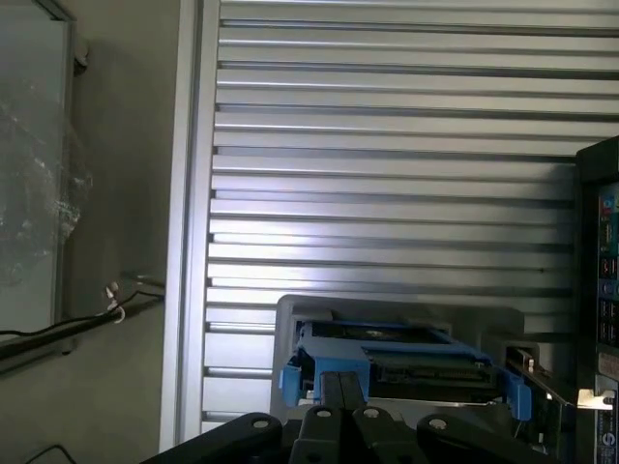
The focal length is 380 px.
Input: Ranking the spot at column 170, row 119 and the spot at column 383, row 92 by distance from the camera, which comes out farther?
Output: spot at column 170, row 119
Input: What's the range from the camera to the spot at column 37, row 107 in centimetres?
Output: 106.4
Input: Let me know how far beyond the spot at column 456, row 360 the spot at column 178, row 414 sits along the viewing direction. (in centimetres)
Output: 13.9
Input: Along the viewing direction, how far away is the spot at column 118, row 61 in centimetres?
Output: 123.8
